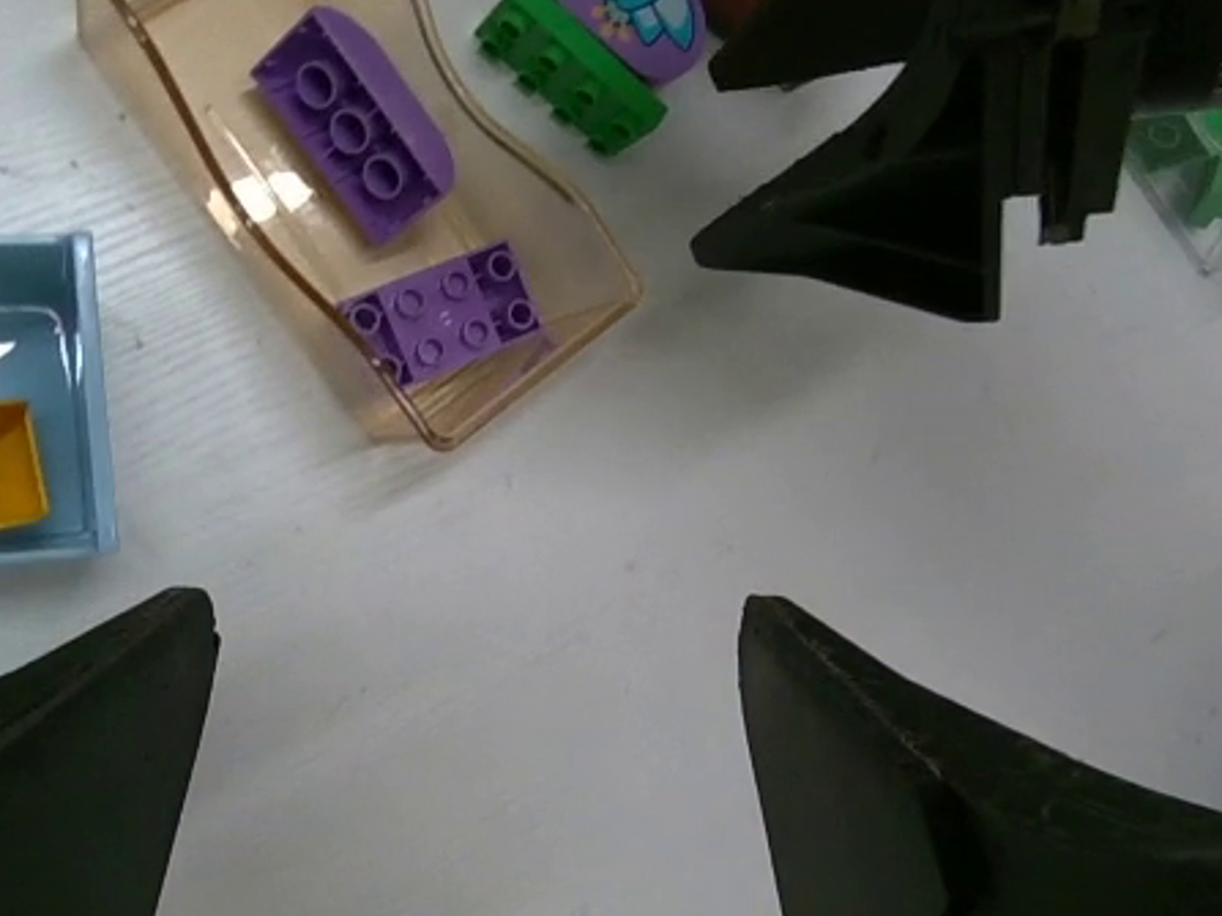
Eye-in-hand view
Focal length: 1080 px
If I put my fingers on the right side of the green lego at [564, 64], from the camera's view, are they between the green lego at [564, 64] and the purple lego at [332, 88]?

no

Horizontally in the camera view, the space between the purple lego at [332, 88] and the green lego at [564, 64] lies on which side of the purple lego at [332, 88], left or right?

right

